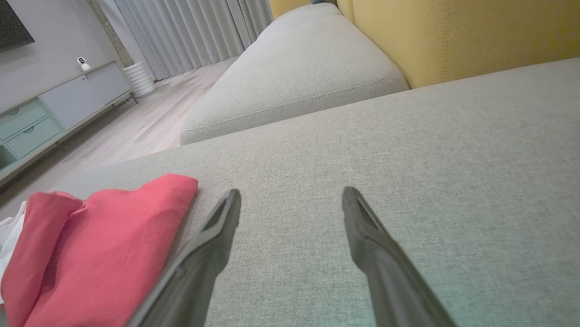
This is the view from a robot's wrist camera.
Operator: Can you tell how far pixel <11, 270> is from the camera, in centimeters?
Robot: 17.7 centimeters
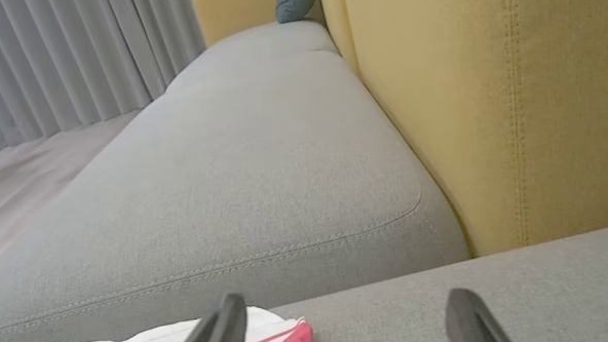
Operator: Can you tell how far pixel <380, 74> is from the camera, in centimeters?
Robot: 93.6 centimeters
